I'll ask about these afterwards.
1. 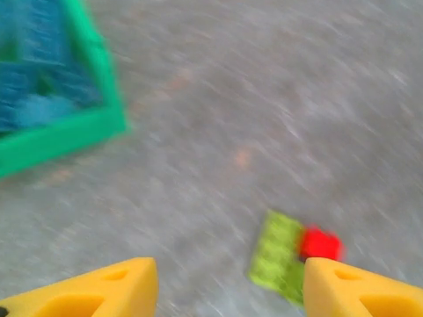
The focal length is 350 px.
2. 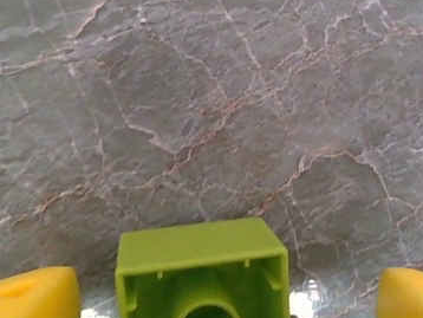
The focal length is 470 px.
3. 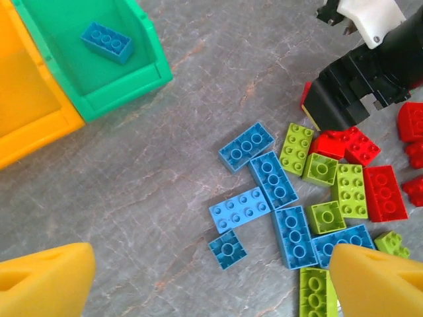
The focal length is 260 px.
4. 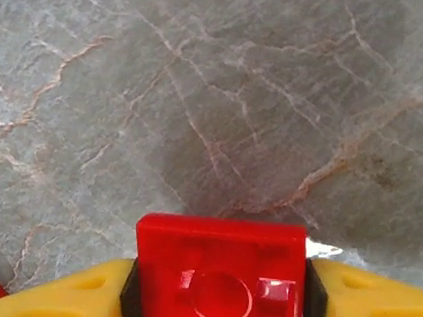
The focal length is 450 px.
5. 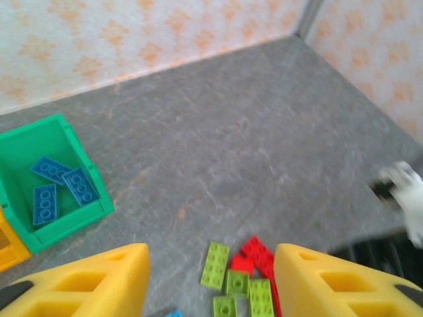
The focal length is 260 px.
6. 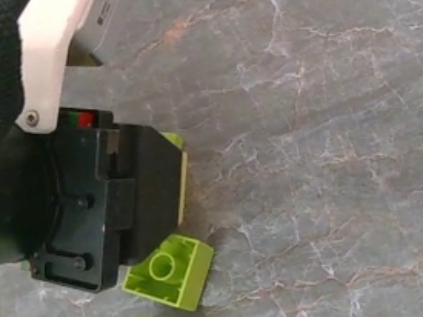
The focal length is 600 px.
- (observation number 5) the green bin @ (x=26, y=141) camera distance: 16 inches
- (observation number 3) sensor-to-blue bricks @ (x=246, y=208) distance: 12 inches
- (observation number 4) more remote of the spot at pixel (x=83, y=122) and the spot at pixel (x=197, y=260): The spot at pixel (x=83, y=122)
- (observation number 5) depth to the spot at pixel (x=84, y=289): 3 inches
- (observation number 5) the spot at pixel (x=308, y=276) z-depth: 3 inches
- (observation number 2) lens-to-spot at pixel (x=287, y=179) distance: 4 inches
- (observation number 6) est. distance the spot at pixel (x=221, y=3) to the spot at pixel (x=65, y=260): 7 inches
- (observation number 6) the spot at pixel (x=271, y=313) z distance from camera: 11 inches
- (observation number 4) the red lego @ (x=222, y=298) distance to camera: 3 inches
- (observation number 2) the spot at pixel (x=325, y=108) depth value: 4 inches
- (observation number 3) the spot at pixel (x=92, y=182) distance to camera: 13 inches
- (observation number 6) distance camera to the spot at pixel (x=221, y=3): 14 inches
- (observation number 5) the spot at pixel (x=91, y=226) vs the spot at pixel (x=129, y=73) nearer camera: The spot at pixel (x=91, y=226)
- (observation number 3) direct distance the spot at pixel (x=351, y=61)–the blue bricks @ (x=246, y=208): 7 inches
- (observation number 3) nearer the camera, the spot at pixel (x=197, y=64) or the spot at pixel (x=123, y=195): The spot at pixel (x=123, y=195)
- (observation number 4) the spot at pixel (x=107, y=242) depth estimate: 5 inches
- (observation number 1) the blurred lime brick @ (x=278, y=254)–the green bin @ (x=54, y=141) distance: 8 inches
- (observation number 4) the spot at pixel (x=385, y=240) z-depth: 4 inches
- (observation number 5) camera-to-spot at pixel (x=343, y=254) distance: 11 inches
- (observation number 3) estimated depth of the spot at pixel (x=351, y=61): 9 inches
